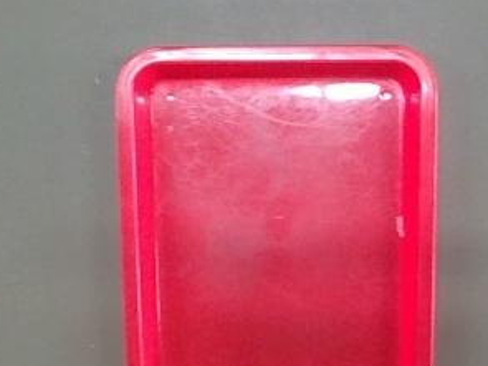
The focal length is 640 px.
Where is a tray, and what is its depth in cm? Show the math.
Location: (280, 164)
Endpoints: (123, 240), (434, 240)
Span in pixels = 434 - 123 = 311 px
Real span ≈ 26.3 cm
Distance from the camera = focal length × real span / span in pixels = 640 × 26.3 / 311 = 54.1 cm
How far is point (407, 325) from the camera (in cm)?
56.6
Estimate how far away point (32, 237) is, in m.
0.572
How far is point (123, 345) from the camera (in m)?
0.582
